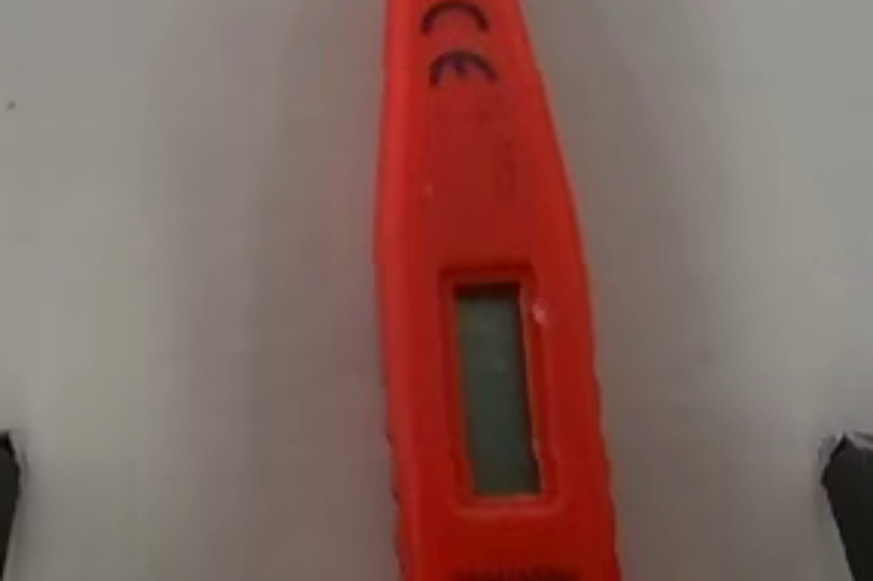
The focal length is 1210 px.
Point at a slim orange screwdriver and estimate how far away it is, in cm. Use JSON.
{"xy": [497, 442], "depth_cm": 9.2}
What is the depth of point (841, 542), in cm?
10.2
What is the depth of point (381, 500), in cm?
10.1
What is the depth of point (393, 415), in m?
0.094
